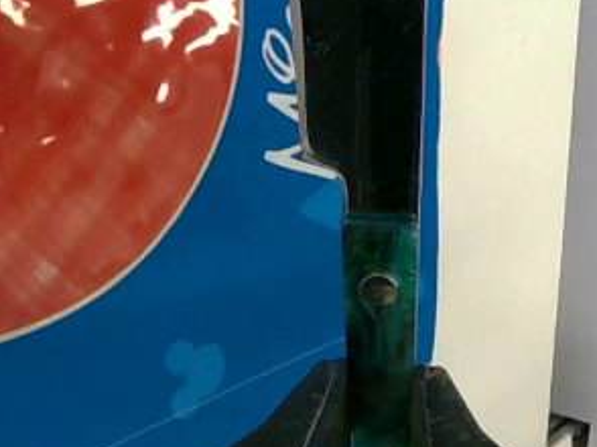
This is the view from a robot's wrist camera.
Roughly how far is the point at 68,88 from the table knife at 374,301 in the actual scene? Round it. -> Straight line: 8 inches.
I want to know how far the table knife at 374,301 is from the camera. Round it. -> It's about 5 inches away.
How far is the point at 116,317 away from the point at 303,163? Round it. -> roughly 5 inches
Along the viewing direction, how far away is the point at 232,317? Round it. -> Approximately 15 inches.
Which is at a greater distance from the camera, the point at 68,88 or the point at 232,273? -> The point at 232,273, I'd say.
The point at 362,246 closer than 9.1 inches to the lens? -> yes
